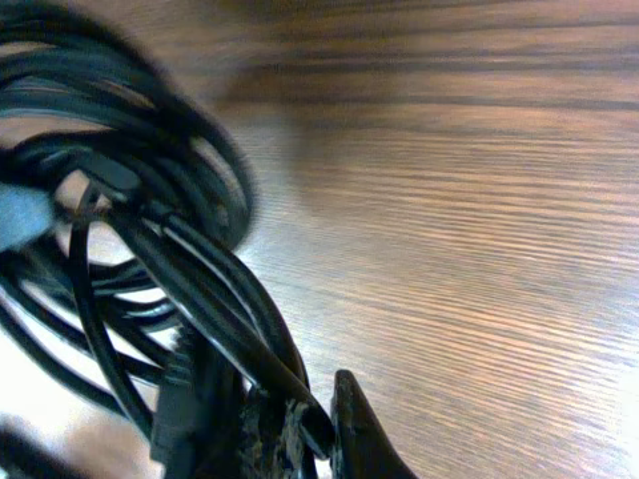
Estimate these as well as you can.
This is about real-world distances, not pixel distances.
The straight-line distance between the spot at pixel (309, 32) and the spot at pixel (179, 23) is 6 cm.
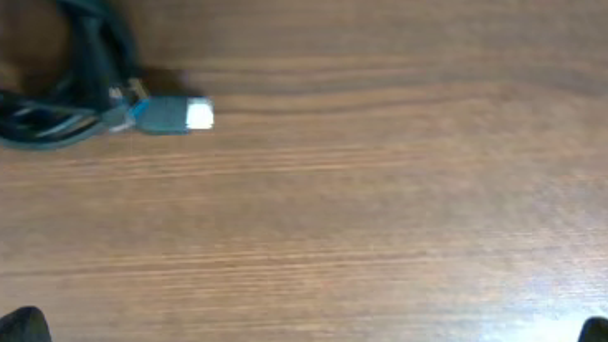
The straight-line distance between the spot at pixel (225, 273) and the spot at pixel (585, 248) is 17 cm.
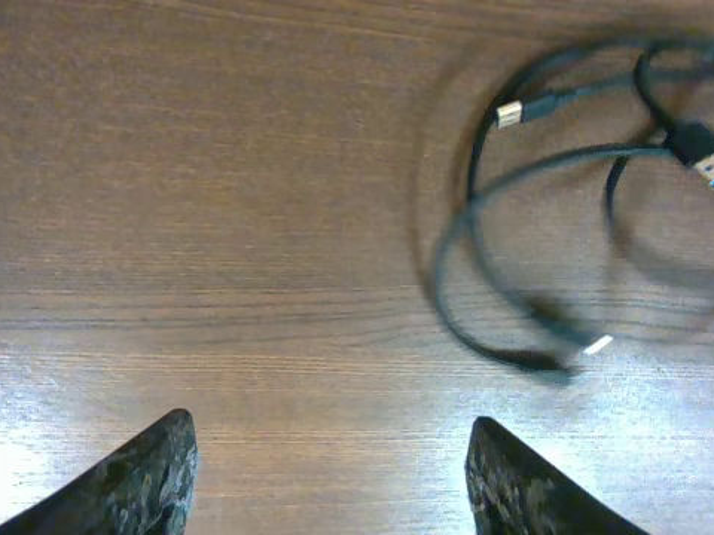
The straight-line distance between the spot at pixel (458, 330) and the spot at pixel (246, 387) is 13 cm.
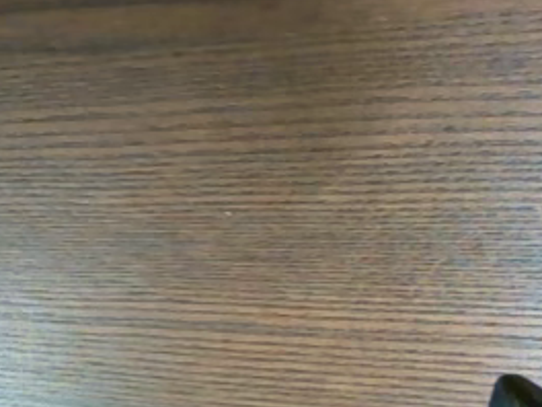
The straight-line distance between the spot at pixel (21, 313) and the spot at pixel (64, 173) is 4 cm.
